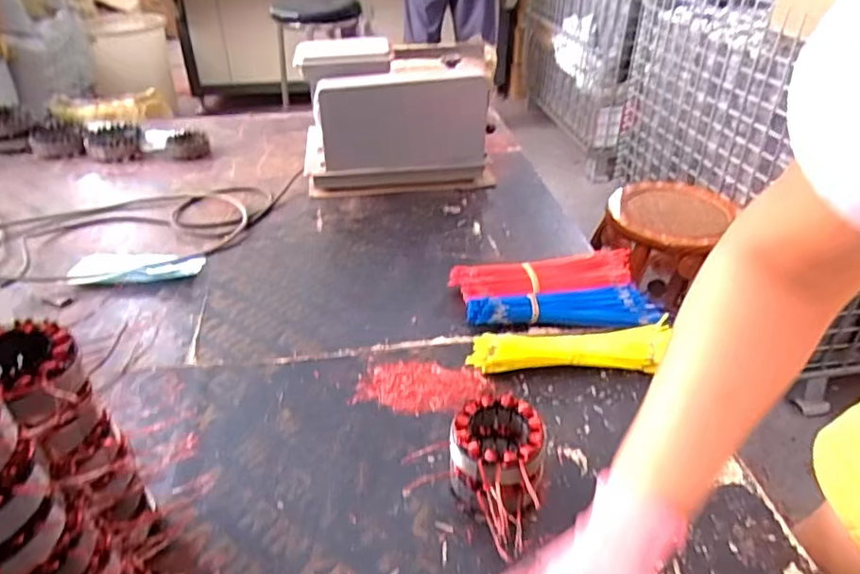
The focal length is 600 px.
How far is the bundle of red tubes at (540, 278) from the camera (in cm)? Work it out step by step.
Edges: (448, 285), (630, 266)
Physical span ≈ 26.1 cm
Span in pixels = √((630 - 448)² + (285 - 266)²) = 183 px
Distance = focal length · physical span / span in pixels = 600 · 26.1 / 183 = 85.6 cm
